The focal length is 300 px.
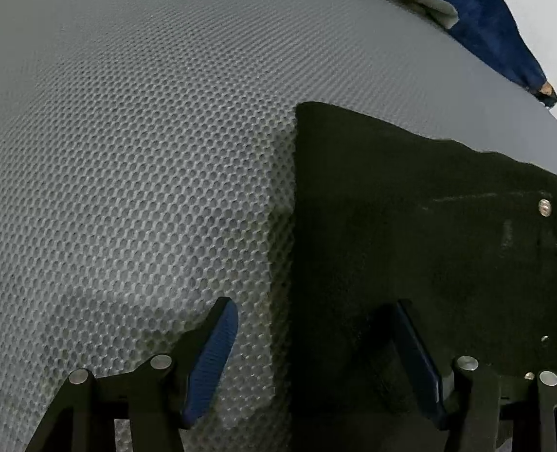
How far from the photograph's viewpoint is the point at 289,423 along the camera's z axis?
5.12 inches

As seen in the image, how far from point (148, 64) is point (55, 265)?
142 mm

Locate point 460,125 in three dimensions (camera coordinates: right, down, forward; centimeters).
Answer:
(18.7, -10.6, 25.7)

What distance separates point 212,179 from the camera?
0.162 m

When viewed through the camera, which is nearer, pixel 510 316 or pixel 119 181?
pixel 510 316

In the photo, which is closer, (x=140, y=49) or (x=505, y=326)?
(x=505, y=326)

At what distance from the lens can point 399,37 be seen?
283 mm

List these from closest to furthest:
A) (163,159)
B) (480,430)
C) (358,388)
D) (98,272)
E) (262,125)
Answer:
(480,430)
(358,388)
(98,272)
(163,159)
(262,125)

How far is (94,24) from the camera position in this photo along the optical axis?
17.1cm

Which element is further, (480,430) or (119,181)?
(119,181)

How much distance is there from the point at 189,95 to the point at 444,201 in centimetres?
16.1

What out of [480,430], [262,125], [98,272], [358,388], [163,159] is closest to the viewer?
[480,430]

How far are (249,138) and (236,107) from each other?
0.083 ft

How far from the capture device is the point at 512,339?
0.106m

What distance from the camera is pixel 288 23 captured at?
22.8 cm

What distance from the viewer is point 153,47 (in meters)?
0.179

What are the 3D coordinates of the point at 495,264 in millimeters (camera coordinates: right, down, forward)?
(105, 19, 118)

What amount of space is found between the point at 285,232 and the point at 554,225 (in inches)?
6.26

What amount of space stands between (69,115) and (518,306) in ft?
0.913

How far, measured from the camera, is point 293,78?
0.204 meters

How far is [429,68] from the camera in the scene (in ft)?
0.911

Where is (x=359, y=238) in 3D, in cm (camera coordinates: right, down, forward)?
(3.3, 0.5, 12.1)

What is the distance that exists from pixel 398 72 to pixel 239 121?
181mm
